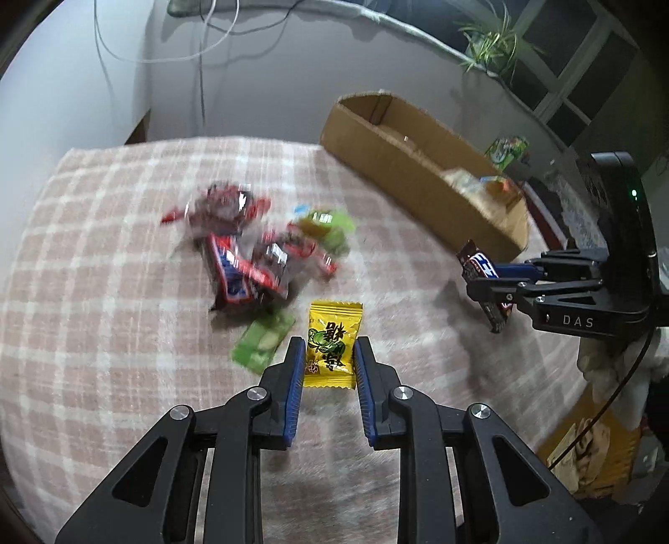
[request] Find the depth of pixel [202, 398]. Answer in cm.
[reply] 12.7 centimetres
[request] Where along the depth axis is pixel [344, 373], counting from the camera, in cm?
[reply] 11.8 centimetres
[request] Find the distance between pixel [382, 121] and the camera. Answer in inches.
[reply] 13.8 inches
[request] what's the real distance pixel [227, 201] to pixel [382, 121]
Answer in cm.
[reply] 32.0 centimetres
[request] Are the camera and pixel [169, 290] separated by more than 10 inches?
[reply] No
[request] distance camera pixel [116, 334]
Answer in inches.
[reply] 4.9 inches
